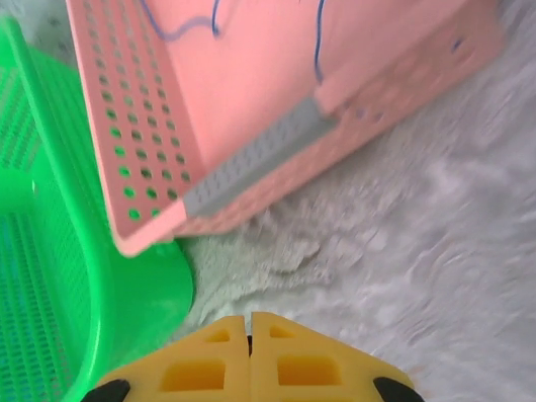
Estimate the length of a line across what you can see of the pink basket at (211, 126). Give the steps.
True size ≈ 23.1 cm
Edges: (86, 100), (502, 31)
Apparent size = √((502 - 86)² + (100 - 31)²) = 422 px
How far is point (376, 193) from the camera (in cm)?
20.7
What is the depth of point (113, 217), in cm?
22.4
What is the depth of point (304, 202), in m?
0.237
